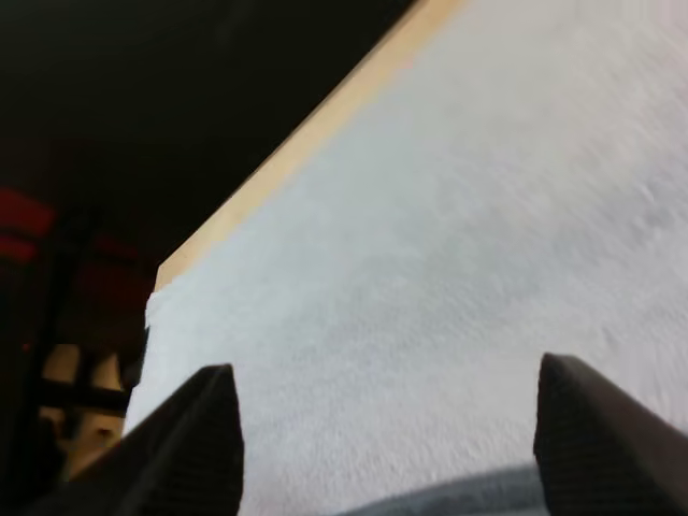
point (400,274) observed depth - 36.5 centimetres
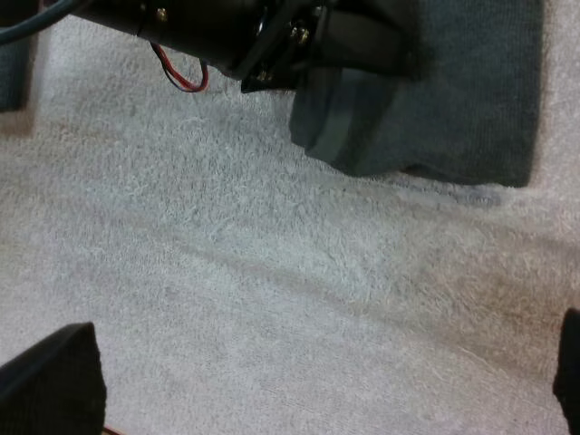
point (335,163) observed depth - 37.0 centimetres
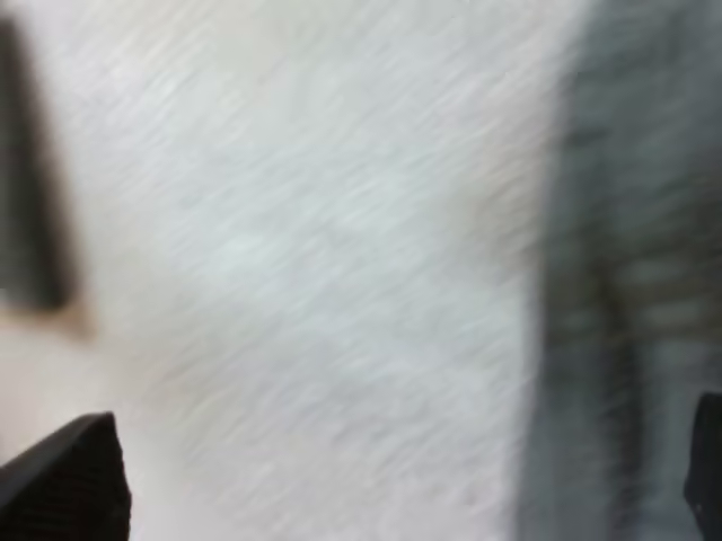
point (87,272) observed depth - 32.1 centimetres
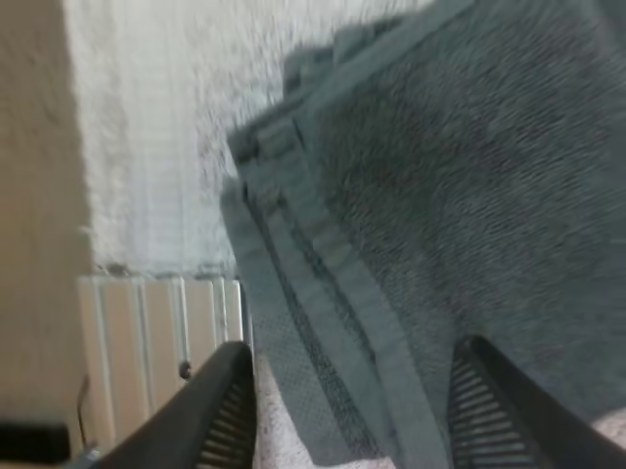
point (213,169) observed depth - 21.9 centimetres
